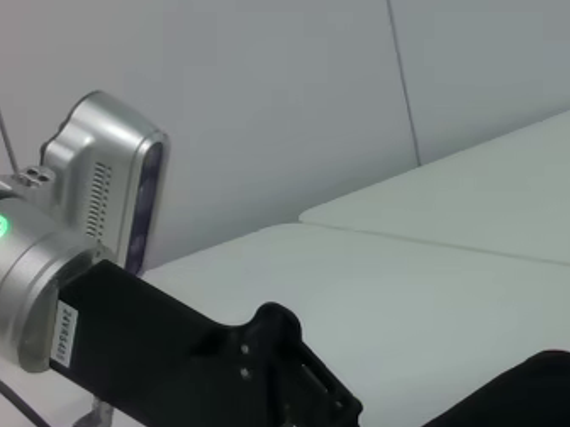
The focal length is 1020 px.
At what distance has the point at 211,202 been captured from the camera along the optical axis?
97.3 centimetres

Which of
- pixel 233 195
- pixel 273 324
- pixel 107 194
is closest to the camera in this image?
pixel 273 324

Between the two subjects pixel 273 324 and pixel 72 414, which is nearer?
pixel 273 324

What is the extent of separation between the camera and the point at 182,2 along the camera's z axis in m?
0.935

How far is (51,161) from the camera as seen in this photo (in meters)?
0.485

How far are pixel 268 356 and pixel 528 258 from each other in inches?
13.84

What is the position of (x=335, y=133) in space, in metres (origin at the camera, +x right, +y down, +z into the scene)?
(0.050, -0.081, 1.026)

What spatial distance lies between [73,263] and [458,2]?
74.6cm

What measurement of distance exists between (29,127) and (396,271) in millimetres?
348

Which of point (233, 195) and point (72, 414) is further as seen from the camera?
point (233, 195)

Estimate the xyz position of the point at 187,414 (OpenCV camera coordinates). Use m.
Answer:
(-0.037, 0.076, 0.398)

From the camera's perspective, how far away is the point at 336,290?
2.368ft

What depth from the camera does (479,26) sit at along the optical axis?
1.092 meters

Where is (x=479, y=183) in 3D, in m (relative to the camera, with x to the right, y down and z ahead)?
(0.179, -0.027, 0.934)

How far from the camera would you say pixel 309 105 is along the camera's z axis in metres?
1.008

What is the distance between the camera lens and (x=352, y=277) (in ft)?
2.442

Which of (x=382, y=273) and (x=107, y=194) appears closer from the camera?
(x=107, y=194)

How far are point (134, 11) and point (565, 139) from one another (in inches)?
17.58

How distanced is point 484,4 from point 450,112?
0.124 m

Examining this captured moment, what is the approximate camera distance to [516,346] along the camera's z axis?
0.549m

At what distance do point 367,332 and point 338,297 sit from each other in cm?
8.4

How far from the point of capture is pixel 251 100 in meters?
0.979

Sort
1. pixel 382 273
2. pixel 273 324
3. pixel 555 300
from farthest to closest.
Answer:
pixel 382 273 > pixel 555 300 > pixel 273 324
